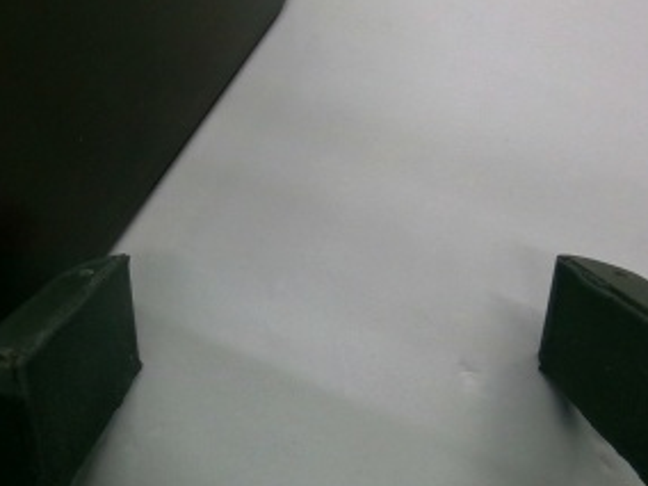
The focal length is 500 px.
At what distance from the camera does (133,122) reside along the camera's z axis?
0.448 ft

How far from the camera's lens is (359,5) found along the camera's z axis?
0.682 ft

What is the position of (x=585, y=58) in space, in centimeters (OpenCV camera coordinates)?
(9.8, -7.0, 19.3)

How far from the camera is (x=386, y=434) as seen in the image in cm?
12.4

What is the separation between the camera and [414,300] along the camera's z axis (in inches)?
5.59

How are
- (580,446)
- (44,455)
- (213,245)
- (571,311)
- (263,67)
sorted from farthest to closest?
(263,67)
(213,245)
(580,446)
(571,311)
(44,455)

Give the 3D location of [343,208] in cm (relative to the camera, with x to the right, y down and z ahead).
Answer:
(0.6, -1.1, 15.7)

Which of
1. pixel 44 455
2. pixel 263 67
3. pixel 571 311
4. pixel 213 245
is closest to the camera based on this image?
pixel 44 455

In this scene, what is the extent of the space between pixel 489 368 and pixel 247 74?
0.435 ft

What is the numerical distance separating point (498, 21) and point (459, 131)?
6.3 cm

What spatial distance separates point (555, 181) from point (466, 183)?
29 mm

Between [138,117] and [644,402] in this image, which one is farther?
[138,117]

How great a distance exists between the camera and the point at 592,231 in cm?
15.4

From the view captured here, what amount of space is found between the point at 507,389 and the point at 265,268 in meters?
0.073

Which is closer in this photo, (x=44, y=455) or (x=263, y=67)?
(x=44, y=455)

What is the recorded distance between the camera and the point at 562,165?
167mm

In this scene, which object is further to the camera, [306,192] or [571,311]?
[306,192]

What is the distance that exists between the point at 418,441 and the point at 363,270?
0.160ft

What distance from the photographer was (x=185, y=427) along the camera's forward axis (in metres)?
0.123

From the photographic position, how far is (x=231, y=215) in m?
0.155

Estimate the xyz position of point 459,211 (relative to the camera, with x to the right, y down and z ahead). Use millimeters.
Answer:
(42, -10, 157)

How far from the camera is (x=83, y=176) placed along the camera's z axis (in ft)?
0.406

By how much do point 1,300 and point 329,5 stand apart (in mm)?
171
